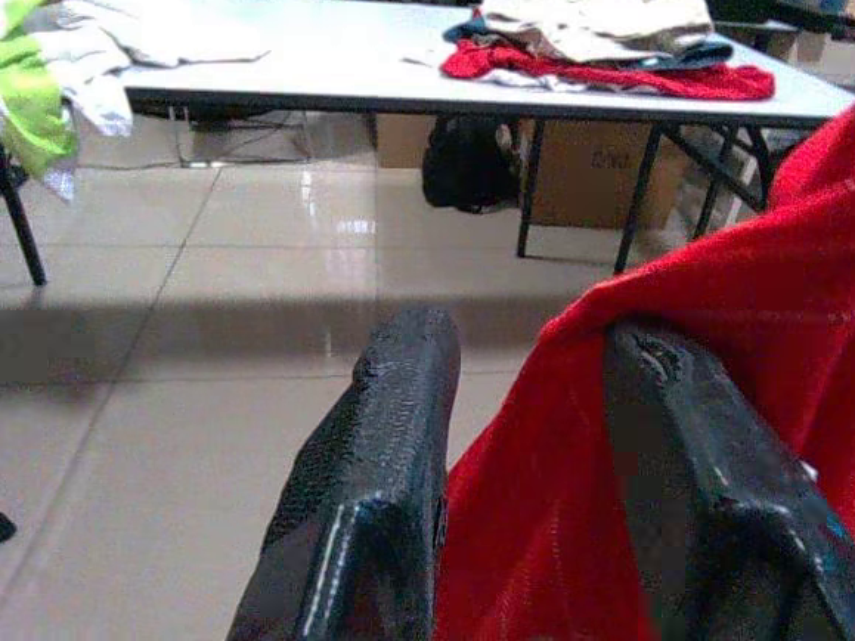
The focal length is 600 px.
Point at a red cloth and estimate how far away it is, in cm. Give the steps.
Pixel: (711, 83)
Endpoints: (447, 57), (774, 87)
Size in pixels = sqrt((774 - 447)^2 + (87 - 57)^2) = 328 px
True size ≈ 49.9 cm
Depth = focal length * true size / size in pixels = 600 * 49.9 / 328 = 91.3 cm
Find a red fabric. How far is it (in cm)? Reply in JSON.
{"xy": [815, 297], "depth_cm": 7.4}
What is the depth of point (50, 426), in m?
1.074
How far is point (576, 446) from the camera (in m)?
0.102
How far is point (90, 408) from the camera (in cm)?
111.8
